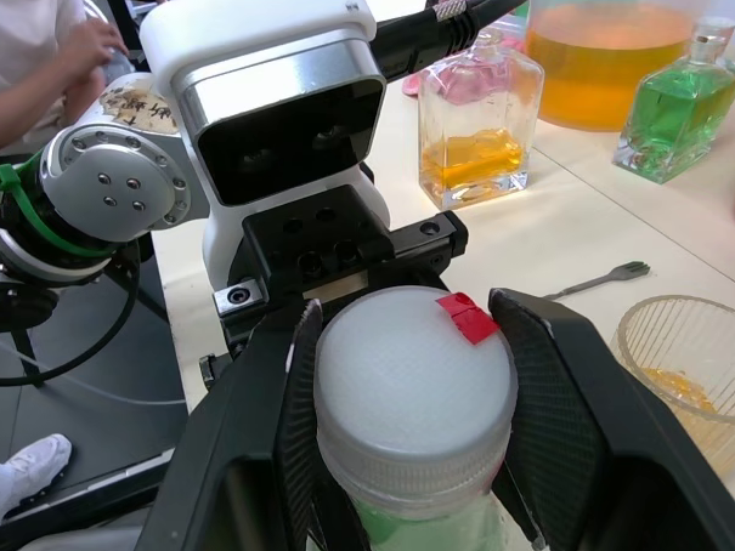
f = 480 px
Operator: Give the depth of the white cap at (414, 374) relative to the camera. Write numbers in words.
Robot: eight centimetres
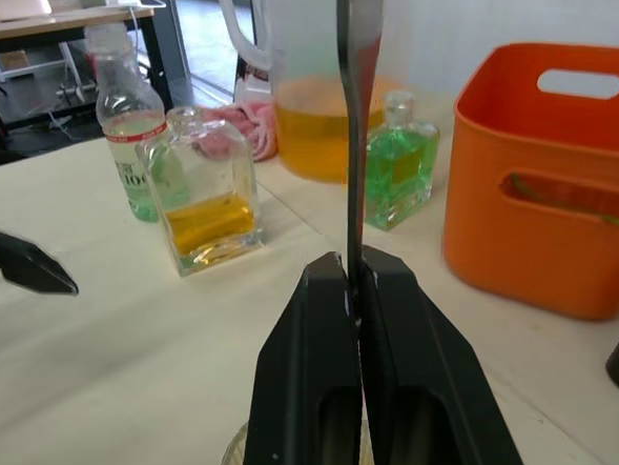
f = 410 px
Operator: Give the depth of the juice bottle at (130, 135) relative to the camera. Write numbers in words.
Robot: forty-one centimetres
